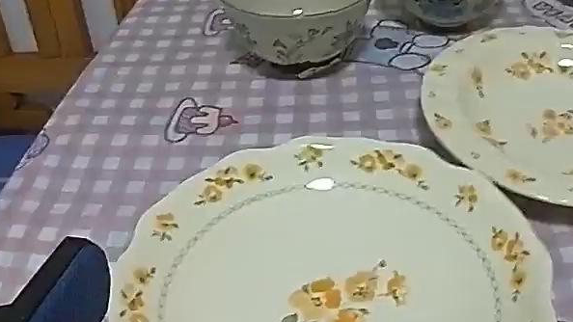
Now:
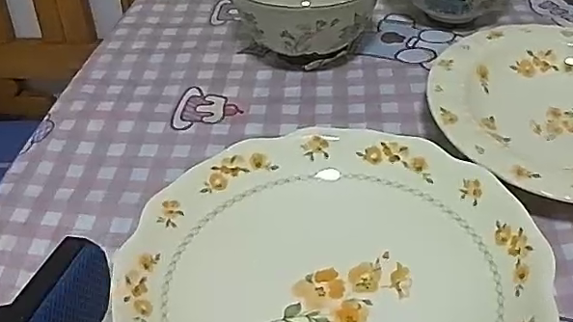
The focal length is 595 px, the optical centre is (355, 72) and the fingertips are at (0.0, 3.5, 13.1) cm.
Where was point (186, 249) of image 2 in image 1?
[182, 262]
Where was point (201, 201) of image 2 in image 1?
[196, 213]
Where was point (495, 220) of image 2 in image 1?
[491, 225]
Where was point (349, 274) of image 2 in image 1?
[346, 283]
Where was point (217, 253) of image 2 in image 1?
[213, 265]
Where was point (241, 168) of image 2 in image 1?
[235, 179]
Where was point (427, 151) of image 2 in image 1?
[422, 158]
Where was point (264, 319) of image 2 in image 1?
out of view
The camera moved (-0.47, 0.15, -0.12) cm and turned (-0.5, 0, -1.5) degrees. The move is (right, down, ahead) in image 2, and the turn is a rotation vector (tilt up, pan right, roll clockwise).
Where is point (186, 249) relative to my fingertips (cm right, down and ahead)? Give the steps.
Match in image 1: (182, 262)
Lens distortion: too large to triangulate
Depth ≈ 29.7 cm
Right of the camera ≈ -9.0 cm
Down from the camera ≈ 9.4 cm
Offset = (right, down, depth) - fingertips = (-9.0, 9.4, 29.7) - (0.0, 3.5, 13.1) = (-9.0, 5.9, 16.6) cm
Would the fingertips close on that exact spot? no
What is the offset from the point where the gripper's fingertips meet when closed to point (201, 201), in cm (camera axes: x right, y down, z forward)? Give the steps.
Match in image 1: (196, 213)
Lens distortion: small
With the camera's turn undone = (196, 213) rotated by (0.5, 0, 1.5) degrees = (193, 203)
Disparity in x = 193 - 201 = -8 px, too small to triangulate
Depth ≈ 31.7 cm
Right of the camera ≈ -8.6 cm
Down from the camera ≈ 7.1 cm
Offset = (right, down, depth) - fingertips = (-8.6, 7.1, 31.7) - (0.0, 3.5, 13.1) = (-8.6, 3.6, 18.6) cm
Would the fingertips close on that exact spot? no
